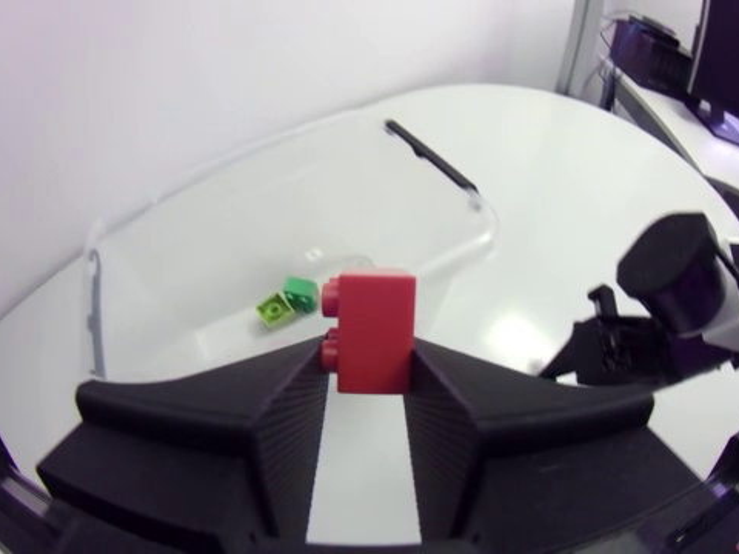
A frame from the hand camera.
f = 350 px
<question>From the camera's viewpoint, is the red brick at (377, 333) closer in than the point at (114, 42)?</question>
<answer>Yes</answer>
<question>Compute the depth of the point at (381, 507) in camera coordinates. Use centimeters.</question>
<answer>26.1</answer>
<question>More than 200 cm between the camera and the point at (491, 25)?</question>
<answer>No</answer>
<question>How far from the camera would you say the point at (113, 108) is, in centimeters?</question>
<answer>35.4</answer>
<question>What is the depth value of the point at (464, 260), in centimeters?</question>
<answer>19.9</answer>
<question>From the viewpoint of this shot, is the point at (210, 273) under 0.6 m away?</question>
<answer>Yes</answer>
